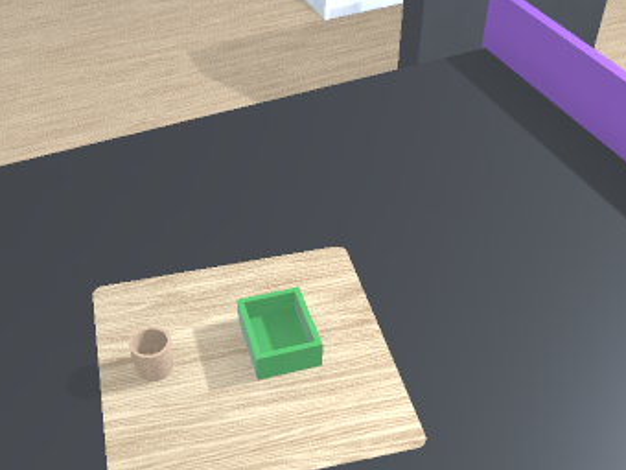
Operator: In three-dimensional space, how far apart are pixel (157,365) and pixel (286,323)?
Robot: 172 mm
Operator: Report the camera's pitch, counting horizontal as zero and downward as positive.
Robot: 41 degrees
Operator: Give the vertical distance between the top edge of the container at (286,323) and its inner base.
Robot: 31 mm
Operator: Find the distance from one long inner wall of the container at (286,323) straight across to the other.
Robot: 65 mm
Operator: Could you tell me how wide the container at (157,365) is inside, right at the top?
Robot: 40 mm
